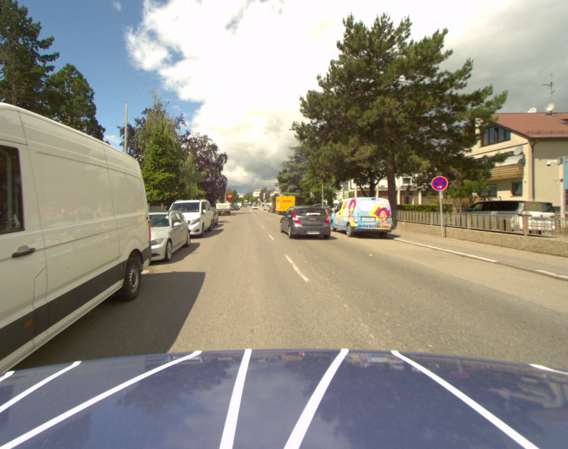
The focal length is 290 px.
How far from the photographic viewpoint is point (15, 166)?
7.22ft

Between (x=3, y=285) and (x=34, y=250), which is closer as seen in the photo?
(x=3, y=285)

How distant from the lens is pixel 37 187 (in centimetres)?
244

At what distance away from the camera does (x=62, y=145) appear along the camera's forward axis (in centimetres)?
292

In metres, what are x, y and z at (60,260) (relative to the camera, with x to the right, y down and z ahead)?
(-2.28, 0.37, 2.65)

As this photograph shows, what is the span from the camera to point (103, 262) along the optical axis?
3.50 meters

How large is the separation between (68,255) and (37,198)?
2.19 ft

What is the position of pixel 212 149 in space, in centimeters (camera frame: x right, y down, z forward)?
(-1192, -1216, 4465)

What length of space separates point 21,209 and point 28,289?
69 centimetres

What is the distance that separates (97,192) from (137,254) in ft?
5.29

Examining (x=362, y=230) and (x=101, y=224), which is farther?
(x=362, y=230)

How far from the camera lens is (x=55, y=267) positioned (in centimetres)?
258

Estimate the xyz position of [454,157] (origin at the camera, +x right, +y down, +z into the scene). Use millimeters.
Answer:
(8664, -3513, 15884)

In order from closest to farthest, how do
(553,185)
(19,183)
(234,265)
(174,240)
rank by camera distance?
1. (19,183)
2. (234,265)
3. (174,240)
4. (553,185)

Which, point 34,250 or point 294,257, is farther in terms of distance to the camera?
point 294,257

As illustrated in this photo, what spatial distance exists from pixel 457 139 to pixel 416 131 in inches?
90.6

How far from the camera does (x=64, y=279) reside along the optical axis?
272 cm

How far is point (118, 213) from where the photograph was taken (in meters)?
4.09

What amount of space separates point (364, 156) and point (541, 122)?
23420mm

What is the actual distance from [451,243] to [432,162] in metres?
5.87

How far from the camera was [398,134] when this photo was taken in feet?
64.7

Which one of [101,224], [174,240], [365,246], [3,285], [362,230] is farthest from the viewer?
[362,230]

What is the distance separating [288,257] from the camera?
8824mm
